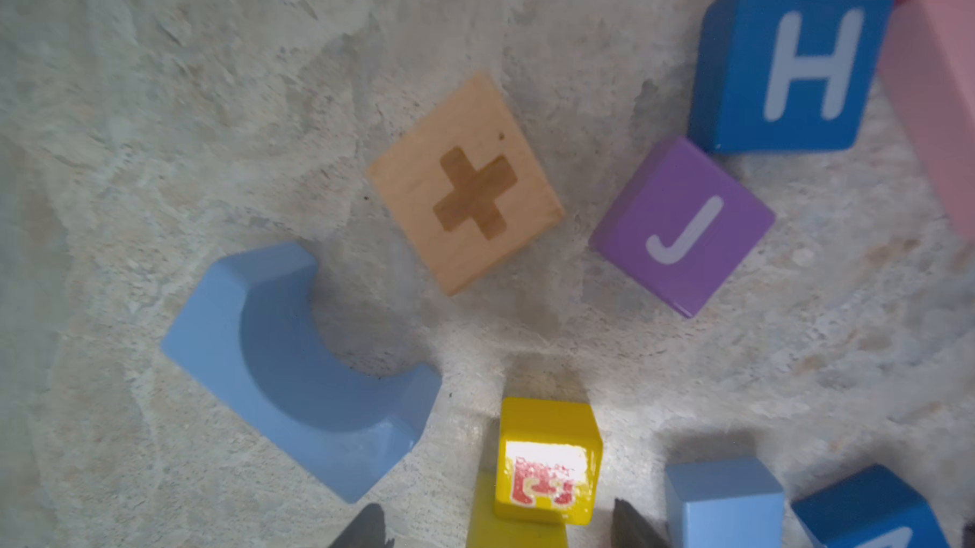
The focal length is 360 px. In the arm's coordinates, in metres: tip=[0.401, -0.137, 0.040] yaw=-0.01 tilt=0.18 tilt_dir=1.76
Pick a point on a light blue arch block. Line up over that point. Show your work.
Light blue arch block: at (345, 419)
Spot straight below the gripper: (501, 488)
Offset right in the image ≈ -0.040 m
Offset up in the image ≈ 0.024 m
Image right, in the arm's axes = (cos(yaw), sin(yaw)) = (cos(-0.01), sin(-0.01)) = (1.000, -0.010)
Image up, in the arm's axes = (-sin(yaw), cos(yaw)) = (0.010, 1.000)
Move = offset right × image right + offset up × image up = -0.040 × (1.000, -0.010) + 0.024 × (0.010, 1.000) = (-0.040, 0.024) m
Target = tip + move = (0.401, -0.137) + (-0.040, 0.024) = (0.361, -0.113) m
Length of the move = √((-0.040)² + 0.024²) = 0.047 m
Lined up before the move (within 0.02 m)? 0.047 ≥ 0.02, so no
